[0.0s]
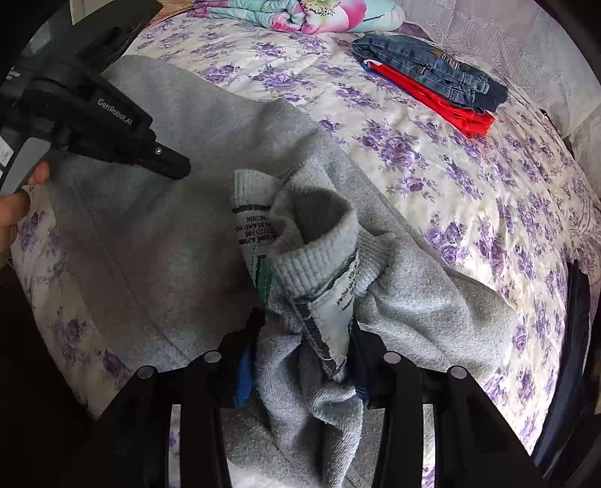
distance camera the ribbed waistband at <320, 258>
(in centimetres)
7.3

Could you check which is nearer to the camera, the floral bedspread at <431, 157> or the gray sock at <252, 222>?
gray sock

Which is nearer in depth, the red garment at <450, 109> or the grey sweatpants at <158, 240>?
grey sweatpants

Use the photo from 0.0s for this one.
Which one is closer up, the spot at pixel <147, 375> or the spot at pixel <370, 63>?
spot at pixel <147, 375>

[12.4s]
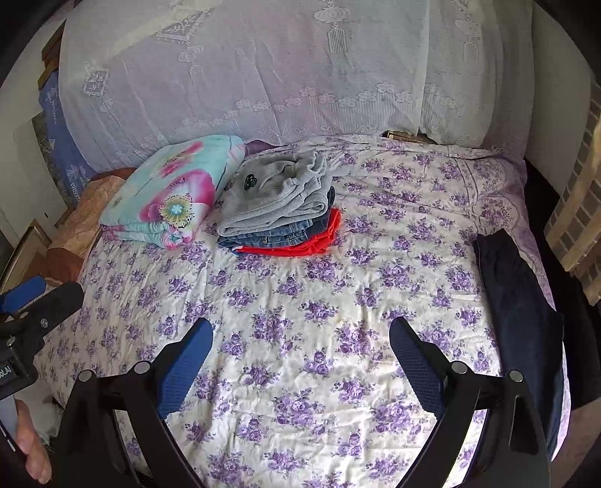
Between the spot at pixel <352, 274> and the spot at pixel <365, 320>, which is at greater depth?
spot at pixel <352, 274>

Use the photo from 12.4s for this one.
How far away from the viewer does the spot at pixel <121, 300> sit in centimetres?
45.1

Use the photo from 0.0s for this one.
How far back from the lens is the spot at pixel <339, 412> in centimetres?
8.8

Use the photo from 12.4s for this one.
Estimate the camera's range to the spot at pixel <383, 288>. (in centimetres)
43.8

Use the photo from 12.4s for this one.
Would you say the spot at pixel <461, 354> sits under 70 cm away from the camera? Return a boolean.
True

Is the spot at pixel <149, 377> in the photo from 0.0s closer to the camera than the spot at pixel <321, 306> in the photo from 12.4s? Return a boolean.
True

